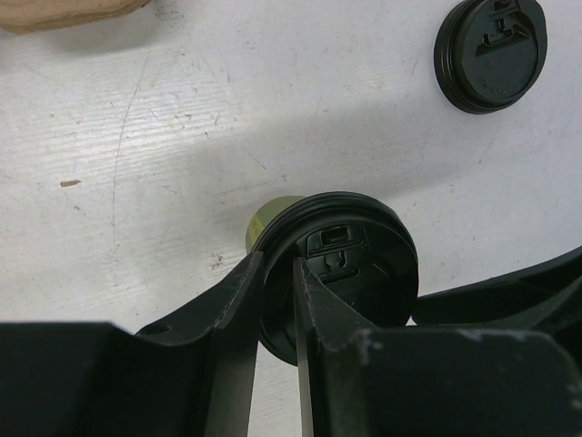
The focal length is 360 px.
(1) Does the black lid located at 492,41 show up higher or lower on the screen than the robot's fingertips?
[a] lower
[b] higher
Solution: b
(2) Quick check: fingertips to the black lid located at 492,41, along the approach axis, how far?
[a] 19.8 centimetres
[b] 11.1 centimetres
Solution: a
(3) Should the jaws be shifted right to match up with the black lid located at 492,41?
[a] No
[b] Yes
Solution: b
